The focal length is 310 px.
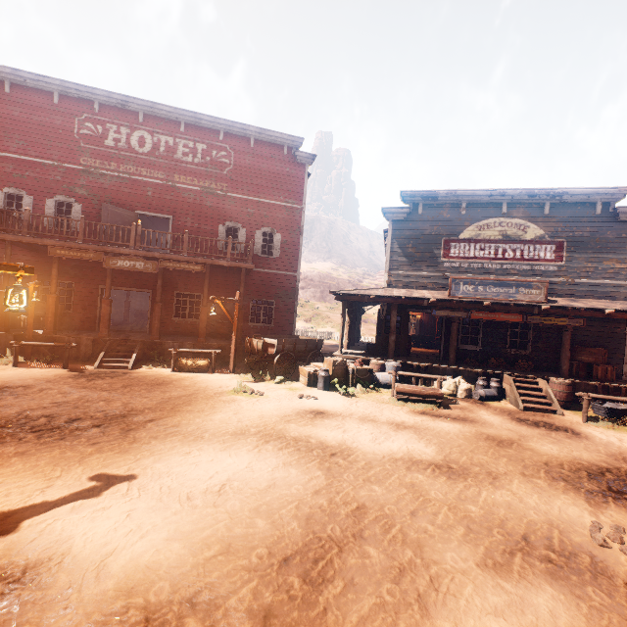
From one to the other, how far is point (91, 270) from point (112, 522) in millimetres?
15556

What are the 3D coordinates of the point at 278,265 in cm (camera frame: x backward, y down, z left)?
(-1833, -284, 203)

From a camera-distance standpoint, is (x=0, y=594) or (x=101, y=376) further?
(x=101, y=376)

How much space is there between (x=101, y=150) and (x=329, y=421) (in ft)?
57.1

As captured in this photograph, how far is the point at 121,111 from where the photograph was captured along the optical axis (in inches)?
630

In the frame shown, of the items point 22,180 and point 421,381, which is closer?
point 421,381

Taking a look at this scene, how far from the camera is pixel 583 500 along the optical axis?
16.9ft

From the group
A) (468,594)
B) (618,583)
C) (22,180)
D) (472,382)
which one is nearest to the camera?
(468,594)

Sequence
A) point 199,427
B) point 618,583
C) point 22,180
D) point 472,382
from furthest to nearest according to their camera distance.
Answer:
point 22,180
point 472,382
point 199,427
point 618,583

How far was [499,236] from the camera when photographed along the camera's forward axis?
14.3m

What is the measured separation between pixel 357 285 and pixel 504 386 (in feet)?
159

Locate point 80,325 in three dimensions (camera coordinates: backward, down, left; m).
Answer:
(-15.64, 0.61, 11.61)

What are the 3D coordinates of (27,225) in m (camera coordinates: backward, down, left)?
(-12.41, -3.47, 11.31)

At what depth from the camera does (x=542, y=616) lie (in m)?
2.96

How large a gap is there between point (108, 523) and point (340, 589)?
277cm

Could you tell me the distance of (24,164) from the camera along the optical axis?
1490cm

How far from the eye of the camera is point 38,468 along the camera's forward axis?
478 centimetres

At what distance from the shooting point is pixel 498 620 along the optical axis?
2889mm

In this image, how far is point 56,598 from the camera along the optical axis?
9.11 feet

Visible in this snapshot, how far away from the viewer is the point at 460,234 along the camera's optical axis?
48.0 ft

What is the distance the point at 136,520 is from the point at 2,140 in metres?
19.6

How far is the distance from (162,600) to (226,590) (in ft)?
1.86

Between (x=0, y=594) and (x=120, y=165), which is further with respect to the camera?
(x=120, y=165)
